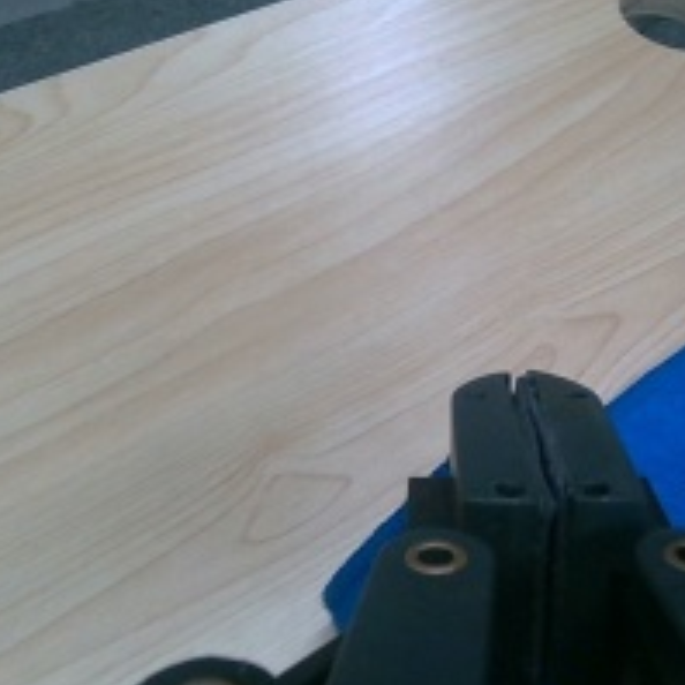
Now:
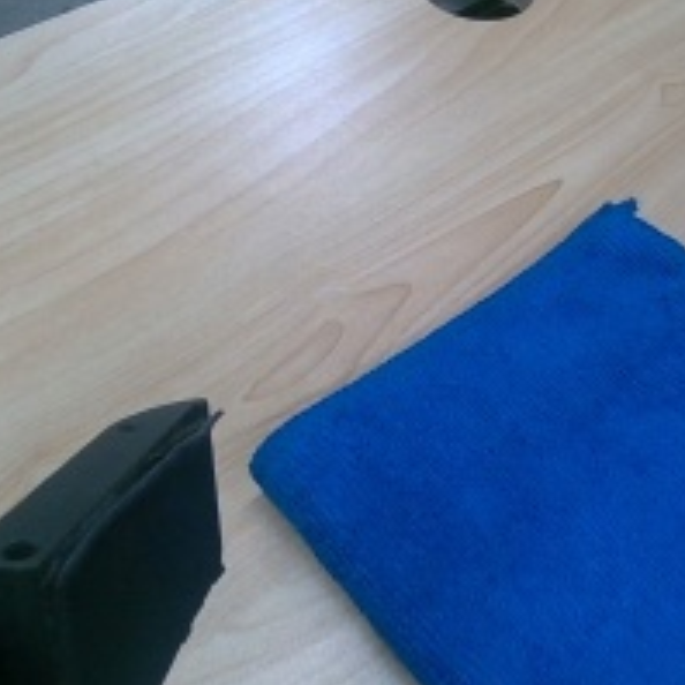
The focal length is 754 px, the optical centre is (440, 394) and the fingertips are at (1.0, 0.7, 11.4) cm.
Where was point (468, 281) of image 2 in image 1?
[677, 318]
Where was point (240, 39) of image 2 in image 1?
[446, 46]
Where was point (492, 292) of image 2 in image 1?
out of view
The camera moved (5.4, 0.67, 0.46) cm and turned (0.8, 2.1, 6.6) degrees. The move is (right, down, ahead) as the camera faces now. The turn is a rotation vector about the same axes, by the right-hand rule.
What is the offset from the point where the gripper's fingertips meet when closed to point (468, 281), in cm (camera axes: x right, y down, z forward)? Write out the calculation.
Same point in image 1: (677, 318)
Lens distortion: small
Without the rotation = (677, 318) rotated by (-0.8, -2.1, -6.6) degrees = (637, 305)
Shift in x = 637 - 468 = 169 px
Pixels from centre = 637 - 440 = 197 px
Depth = (focal length * move right - pixels from centre * move ahead) / shift = (754 * 5.4 - 197 * 0.46) / 169 = (4071.6 - 90.62) / 169 = 3980.98 / 169 = 23.6 cm
Right of the camera = (x - centre x) * depth / focal length = (468 - 440) * 23.6 / 754 = 0.9 cm
Down from the camera = (y - centre y) * depth / focal length = (281 - 394) * 23.6 / 754 = -3.5 cm
From the fingertips = (right, down, depth) - fingertips = (0.9, -3.5, 23.6) - (1.0, 0.7, 11.4) = (-0.1, -4.2, 12.2) cm
Between the fingers? no
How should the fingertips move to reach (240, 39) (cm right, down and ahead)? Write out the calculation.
Same point in image 1: (446, 46)
Lens distortion: small
Without the rotation = (446, 46) rotated by (-0.8, -2.1, -6.6) degrees = (379, 61)
Shift in x = 379 - 240 = 139 px
Pixels from centre = 379 - 440 = -61 px
Depth = (focal length * move right - pixels from centre * move ahead) / shift = (754 * 5.4 - (-61) * 0.46) / 139 = (4071.6 - (-28.06)) / 139 = 4099.66 / 139 = 29.5 cm
Right of the camera = (x - centre x) * depth / focal length = (240 - 440) * 29.5 / 754 = -7.8 cm
Down from the camera = (y - centre y) * depth / focal length = (39 - 394) * 29.5 / 754 = -13.9 cm
From the fingertips = (right, down, depth) - fingertips = (-7.8, -13.9, 29.5) - (1.0, 0.7, 11.4) = (-8.8, -14.6, 18.1) cm
Between the fingers? no
